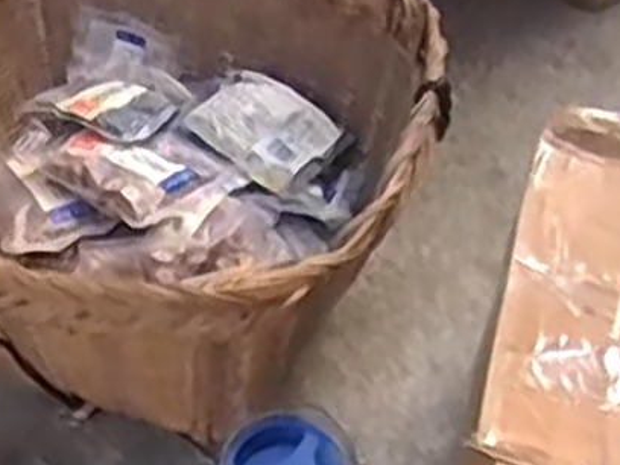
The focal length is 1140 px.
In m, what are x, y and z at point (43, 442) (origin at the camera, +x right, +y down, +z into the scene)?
(-0.247, 0.194, 1.041)

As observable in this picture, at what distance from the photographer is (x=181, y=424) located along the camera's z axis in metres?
0.977

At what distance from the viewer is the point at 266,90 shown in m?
1.117

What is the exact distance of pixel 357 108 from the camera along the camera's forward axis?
1.124 meters

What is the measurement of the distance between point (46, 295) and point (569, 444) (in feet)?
1.187

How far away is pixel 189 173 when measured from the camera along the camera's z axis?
1034 mm

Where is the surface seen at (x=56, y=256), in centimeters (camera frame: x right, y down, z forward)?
(-22.3, 2.1, 99.0)

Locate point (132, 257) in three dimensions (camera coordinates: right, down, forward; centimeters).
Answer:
(-15.1, 2.1, 96.1)

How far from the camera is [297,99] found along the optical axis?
1.122 m

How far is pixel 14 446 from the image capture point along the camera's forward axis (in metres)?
1.043

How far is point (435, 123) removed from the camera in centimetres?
94.3

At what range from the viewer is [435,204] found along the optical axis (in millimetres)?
1291

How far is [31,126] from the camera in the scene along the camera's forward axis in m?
1.175
